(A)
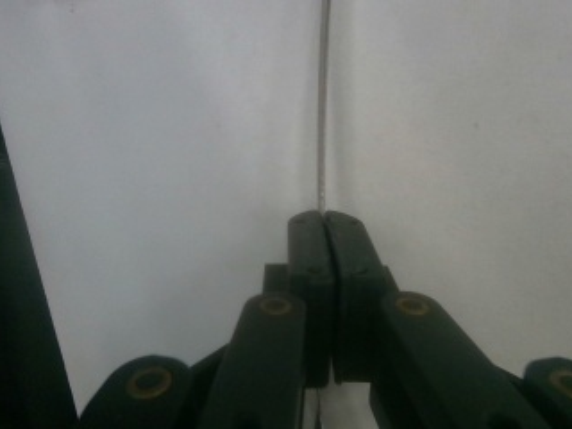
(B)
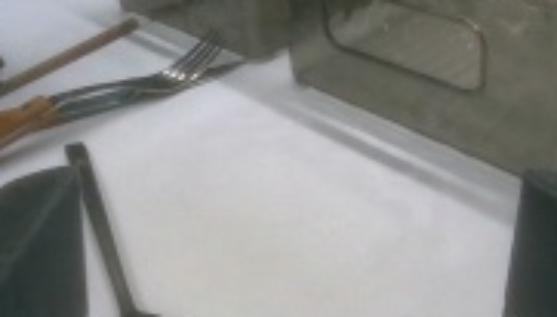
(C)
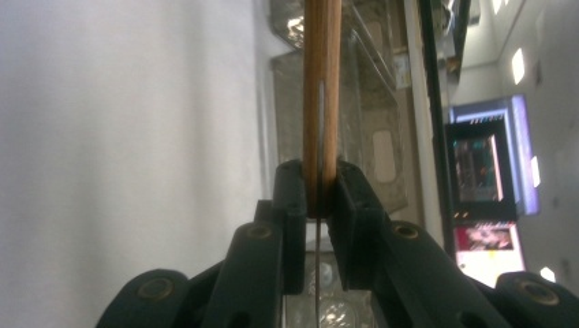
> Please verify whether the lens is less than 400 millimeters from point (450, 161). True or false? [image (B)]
true
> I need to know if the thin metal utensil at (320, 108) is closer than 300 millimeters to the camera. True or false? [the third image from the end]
true
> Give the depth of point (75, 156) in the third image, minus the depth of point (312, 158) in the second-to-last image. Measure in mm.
-182 millimeters
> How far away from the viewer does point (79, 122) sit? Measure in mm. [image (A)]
about 128 millimeters
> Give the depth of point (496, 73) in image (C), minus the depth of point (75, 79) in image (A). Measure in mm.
3461 millimeters
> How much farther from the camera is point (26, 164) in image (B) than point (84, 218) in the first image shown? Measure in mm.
195 millimeters
